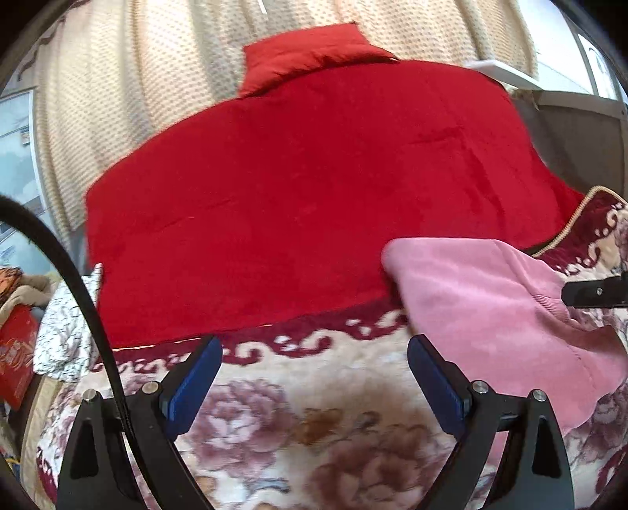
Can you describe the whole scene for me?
A bed is covered with a floral blanket in cream, pink and dark red, with a large red cover and a small red cushion behind it. A piece of pink fabric lies on the right, and a pale textured curtain hangs in the background. Dark gripper fingers with blue pads reach in from the bottom.
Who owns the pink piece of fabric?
The photo can't tell me that.
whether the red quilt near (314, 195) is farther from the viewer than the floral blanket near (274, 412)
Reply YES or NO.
YES
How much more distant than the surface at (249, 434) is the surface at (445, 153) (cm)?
I'd say 19.1cm.
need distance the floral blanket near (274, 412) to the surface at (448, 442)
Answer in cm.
I get 19.6cm.
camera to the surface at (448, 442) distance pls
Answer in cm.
15.1cm from the camera.
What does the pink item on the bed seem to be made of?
Soft fabric
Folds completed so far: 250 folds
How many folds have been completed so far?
250 folds
